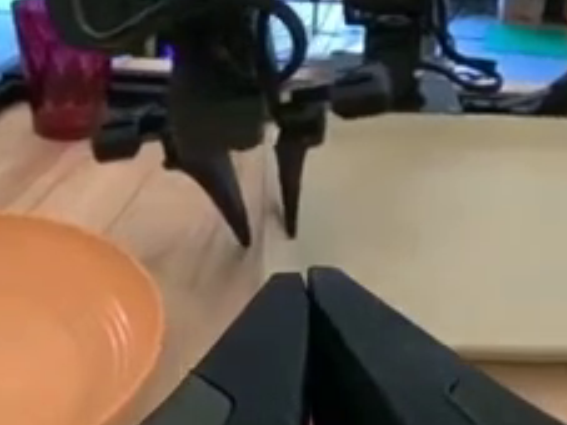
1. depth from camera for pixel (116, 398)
34 cm.
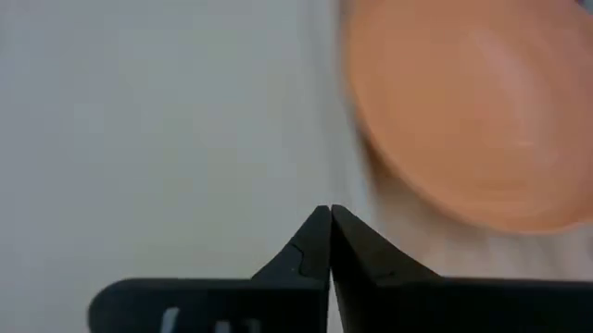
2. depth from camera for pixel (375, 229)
21 cm.
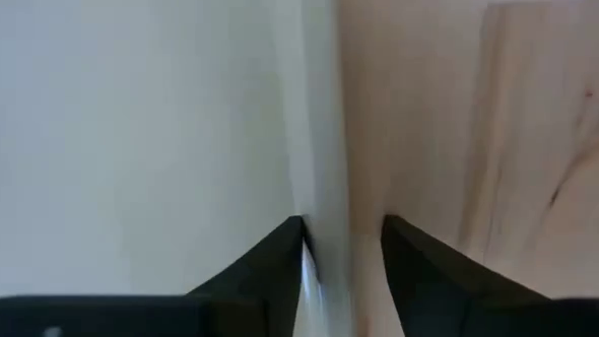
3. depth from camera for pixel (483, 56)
8 cm.
